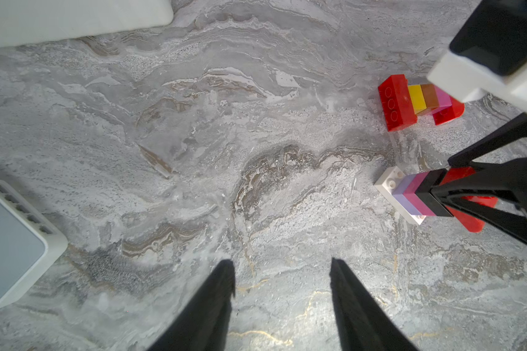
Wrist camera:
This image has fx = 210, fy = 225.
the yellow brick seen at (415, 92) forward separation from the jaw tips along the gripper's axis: 21 cm
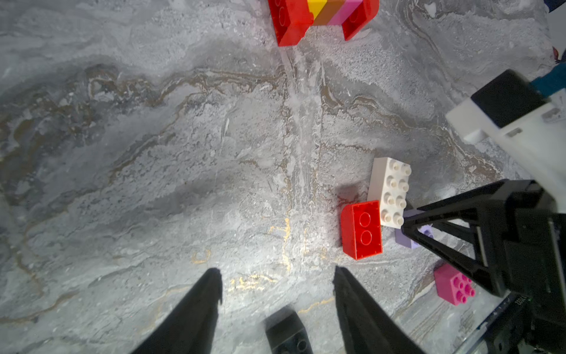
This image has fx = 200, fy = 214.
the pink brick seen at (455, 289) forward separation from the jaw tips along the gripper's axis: 8 cm
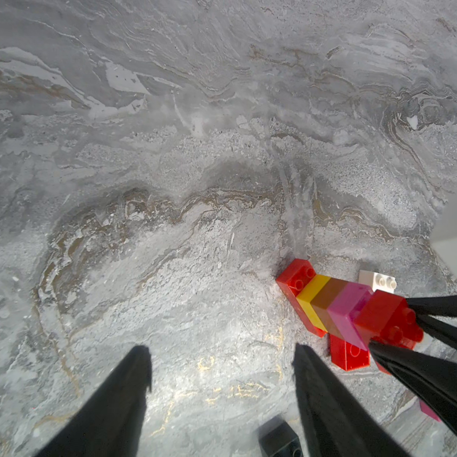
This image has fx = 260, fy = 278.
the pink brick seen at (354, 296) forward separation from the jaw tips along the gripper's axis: 9 cm
